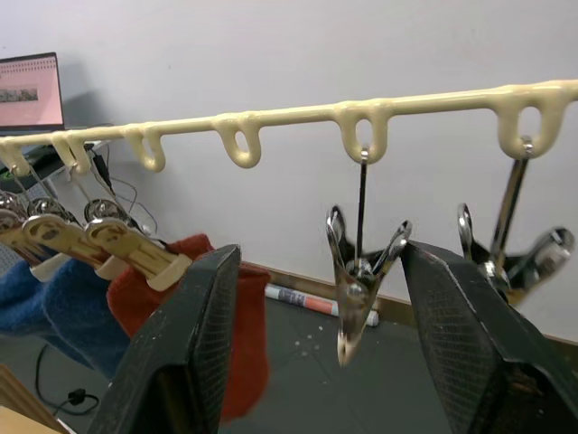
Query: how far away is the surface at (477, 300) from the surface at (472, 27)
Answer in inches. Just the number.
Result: 31.0
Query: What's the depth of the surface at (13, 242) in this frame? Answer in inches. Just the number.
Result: 7.0
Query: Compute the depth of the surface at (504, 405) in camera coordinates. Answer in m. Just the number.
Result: 0.062
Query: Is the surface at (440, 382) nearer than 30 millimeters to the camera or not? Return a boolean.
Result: False
